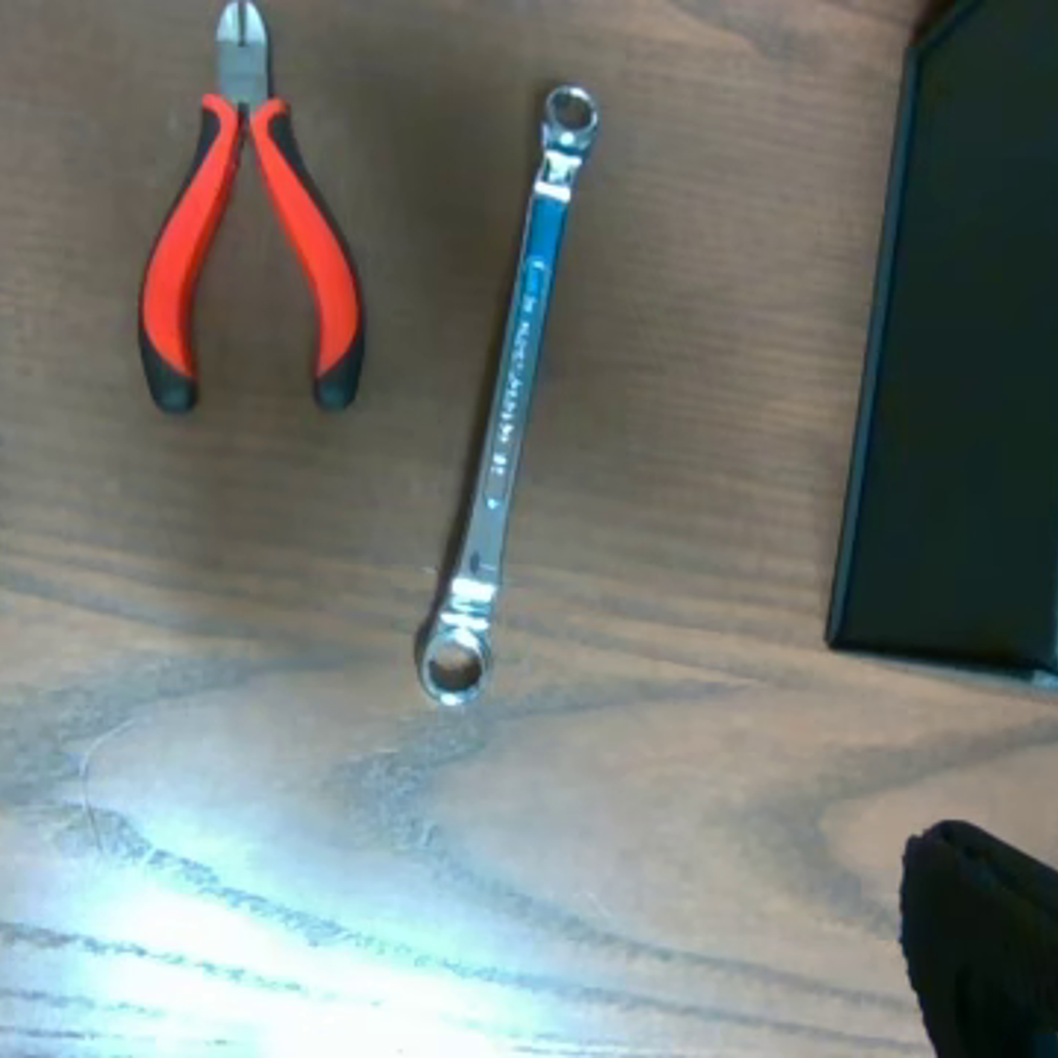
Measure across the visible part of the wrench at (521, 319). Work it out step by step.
Real size ≈ 16.9 cm
Opposite edges: (445, 704), (568, 85)
Size in pixels = √((568 − 445)² + (704 − 85)²) = 631 px
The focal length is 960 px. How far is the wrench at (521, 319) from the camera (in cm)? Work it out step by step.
Distance = focal length × real size ÷ size in pixels = 960 × 16.9 ÷ 631 = 25.7 cm
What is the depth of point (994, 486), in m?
0.21
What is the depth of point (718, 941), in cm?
25.3
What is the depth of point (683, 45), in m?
0.27
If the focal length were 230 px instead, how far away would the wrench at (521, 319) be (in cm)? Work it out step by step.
Distance = focal length × real size ÷ size in pixels = 230 × 16.9 ÷ 631 = 6.2 cm
